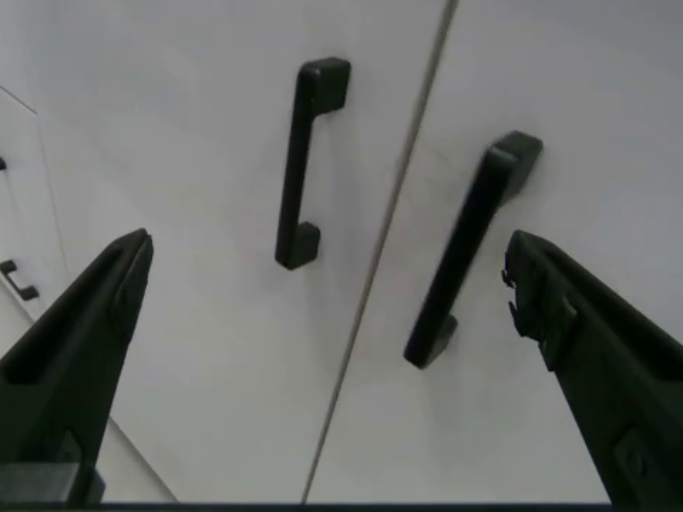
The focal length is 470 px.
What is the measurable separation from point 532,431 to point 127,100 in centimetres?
30.7

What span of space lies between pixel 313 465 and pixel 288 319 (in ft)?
0.382

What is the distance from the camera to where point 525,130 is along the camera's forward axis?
0.157 m

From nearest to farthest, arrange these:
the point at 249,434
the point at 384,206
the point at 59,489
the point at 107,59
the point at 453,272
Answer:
the point at 59,489, the point at 453,272, the point at 384,206, the point at 107,59, the point at 249,434

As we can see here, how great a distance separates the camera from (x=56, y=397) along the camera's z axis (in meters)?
0.071

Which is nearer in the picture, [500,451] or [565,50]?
[565,50]

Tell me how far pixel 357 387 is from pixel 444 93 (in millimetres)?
161

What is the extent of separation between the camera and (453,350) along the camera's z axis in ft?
0.685

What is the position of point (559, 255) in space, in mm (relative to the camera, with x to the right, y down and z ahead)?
(49, 0, 110)

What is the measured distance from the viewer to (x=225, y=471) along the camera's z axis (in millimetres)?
426

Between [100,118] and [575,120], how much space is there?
1.066ft

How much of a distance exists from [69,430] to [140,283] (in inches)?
1.63

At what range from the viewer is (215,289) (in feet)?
1.046

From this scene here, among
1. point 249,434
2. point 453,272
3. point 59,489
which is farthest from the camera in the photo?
point 249,434

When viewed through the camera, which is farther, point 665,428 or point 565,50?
point 565,50

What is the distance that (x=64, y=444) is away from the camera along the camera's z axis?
73mm

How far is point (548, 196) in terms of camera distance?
0.527ft

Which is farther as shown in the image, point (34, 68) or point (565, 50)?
point (34, 68)

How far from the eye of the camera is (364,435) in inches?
10.64

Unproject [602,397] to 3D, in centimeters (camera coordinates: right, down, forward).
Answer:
(4.7, 2.6, 8.8)

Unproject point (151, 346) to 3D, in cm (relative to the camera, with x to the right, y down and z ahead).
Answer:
(-18.5, 8.8, 43.7)

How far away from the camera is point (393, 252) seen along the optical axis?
0.209 m

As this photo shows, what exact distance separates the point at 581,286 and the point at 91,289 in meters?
0.103
